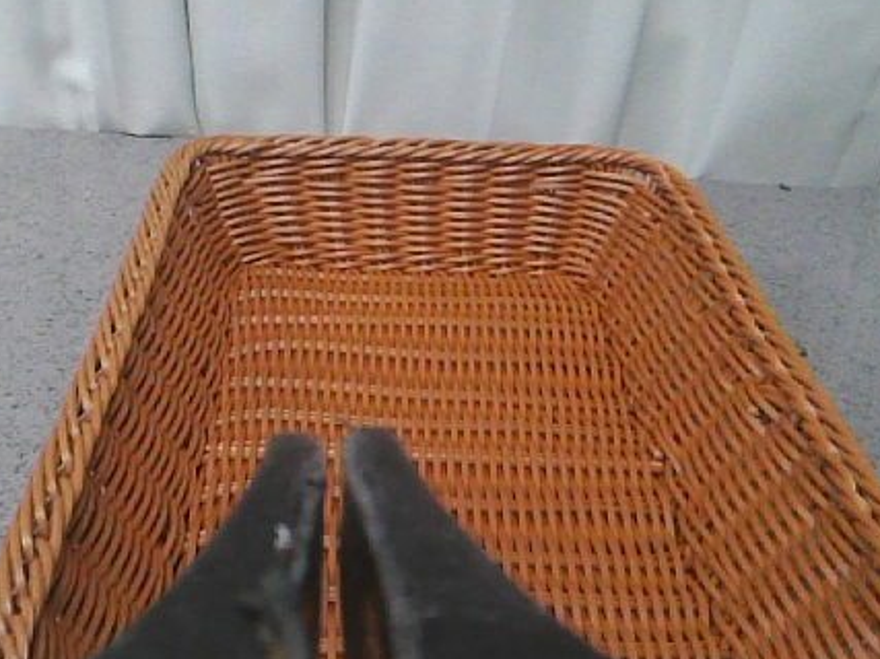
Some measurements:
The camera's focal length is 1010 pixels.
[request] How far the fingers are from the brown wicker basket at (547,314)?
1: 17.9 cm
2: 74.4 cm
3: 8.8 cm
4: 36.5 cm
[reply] 4
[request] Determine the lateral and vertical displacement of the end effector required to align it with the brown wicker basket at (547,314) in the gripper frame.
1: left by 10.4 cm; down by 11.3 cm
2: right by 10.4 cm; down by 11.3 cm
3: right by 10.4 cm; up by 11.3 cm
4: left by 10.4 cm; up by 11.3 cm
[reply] 2
